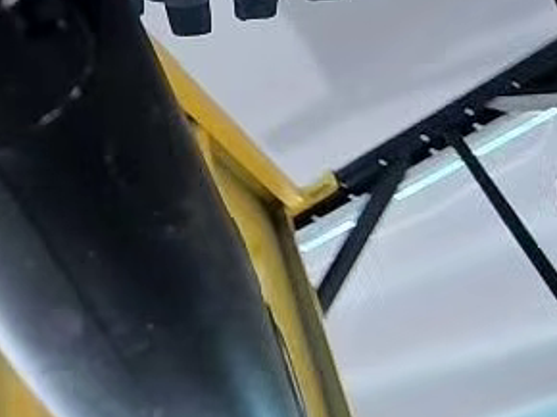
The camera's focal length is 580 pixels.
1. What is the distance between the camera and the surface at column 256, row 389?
About 8.5 cm.
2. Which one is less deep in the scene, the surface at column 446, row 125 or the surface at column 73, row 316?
The surface at column 73, row 316.
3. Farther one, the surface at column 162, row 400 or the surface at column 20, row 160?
The surface at column 162, row 400.
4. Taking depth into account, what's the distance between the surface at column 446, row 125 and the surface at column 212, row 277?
About 75.6 cm.
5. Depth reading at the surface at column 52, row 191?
About 6.0 cm.
